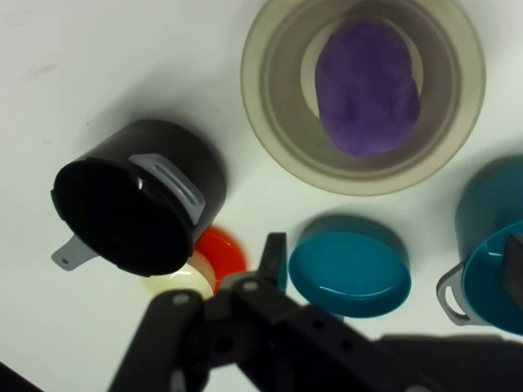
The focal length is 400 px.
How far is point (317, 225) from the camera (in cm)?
37.0
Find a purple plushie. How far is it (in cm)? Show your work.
Pixel: (364, 82)
Endpoints: (317, 95), (413, 80)
Apparent size = √((413 - 317)² + (95 - 80)²) = 97 px
Actual size ≈ 6.0 cm
Distance = focal length × actual size / apparent size = 400 × 6.0 / 97 = 24.7 cm
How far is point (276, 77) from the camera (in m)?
0.278
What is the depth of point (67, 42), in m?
0.320
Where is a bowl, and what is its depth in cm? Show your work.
Pixel: (293, 26)
Endpoints: (243, 97), (482, 97)
Apparent size = 482 - 243 = 239 px
Actual size ≈ 15.9 cm
Distance = focal length × actual size / apparent size = 400 × 15.9 / 239 = 26.6 cm
